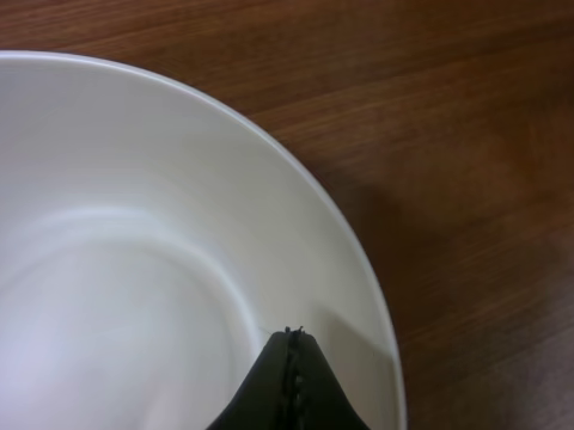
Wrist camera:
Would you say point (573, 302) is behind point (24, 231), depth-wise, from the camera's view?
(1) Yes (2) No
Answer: 1
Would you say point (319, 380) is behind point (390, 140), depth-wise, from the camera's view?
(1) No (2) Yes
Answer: 1
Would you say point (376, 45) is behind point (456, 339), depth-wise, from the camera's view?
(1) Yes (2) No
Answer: 1
